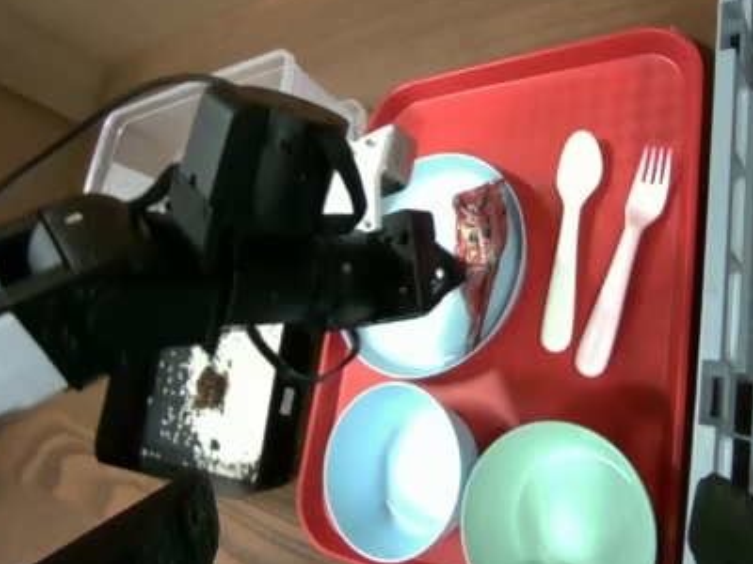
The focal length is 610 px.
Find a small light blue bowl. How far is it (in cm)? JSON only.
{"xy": [403, 444], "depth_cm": 46.7}
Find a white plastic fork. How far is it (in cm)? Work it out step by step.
Pixel: (650, 190)
Endpoints: (588, 377), (664, 148)
Size in pixels = sqrt((664 - 588)^2 + (377 - 148)^2) = 241 px
Physical size: about 16.1 cm
Distance = focal length * physical size / size in pixels = 610 * 16.1 / 241 = 40.8 cm
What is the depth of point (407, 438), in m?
0.466
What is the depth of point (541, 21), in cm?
51.3
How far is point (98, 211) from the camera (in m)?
0.280
